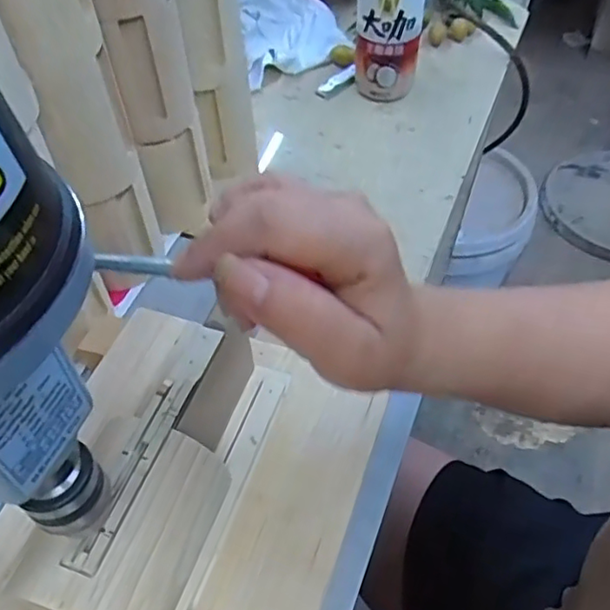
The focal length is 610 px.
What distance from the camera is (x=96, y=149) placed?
44.0 centimetres

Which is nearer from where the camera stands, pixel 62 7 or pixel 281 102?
pixel 62 7

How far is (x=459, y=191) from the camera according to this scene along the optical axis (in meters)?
0.61

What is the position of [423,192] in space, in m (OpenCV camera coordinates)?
(0.117, -0.110, 0.607)

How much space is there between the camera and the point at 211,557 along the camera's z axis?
0.35 metres

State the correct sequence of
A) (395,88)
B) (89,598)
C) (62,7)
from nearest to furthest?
(89,598) → (62,7) → (395,88)

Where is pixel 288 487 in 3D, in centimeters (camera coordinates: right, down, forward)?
(-1.0, 12.0, 38.8)

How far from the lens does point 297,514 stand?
38.3cm

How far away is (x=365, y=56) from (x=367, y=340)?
0.53 metres

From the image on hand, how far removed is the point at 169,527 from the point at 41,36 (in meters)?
0.29

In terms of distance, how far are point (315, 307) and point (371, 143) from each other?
48.7cm

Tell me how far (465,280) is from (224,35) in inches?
25.20

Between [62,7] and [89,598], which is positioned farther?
[62,7]

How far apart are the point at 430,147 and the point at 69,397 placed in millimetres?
531

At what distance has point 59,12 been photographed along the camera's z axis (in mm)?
372

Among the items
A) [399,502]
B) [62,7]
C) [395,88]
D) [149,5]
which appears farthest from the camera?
[395,88]

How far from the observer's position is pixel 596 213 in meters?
1.53

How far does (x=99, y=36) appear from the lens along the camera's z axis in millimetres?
415

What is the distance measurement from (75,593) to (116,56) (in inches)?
13.84

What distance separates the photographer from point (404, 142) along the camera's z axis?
0.65 metres

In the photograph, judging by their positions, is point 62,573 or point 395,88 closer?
point 62,573

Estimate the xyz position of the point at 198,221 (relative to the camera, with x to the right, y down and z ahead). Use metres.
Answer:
(-0.100, -0.078, 0.577)

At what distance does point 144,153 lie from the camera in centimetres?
49.8
